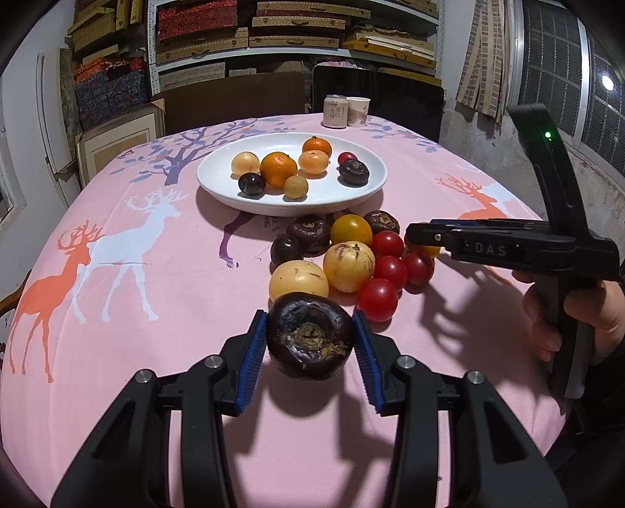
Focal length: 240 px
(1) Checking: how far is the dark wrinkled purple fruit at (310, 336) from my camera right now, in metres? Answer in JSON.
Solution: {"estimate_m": 0.105}
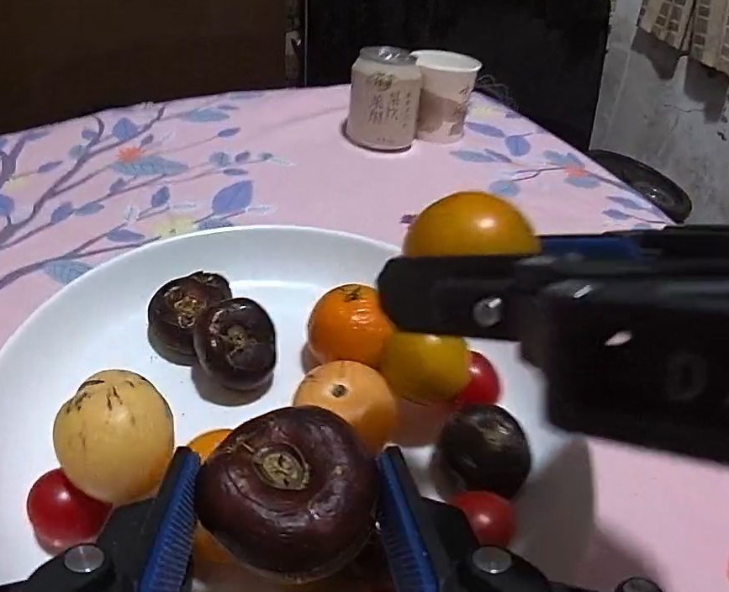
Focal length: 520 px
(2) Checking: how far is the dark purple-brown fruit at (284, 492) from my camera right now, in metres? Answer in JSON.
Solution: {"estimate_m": 0.105}
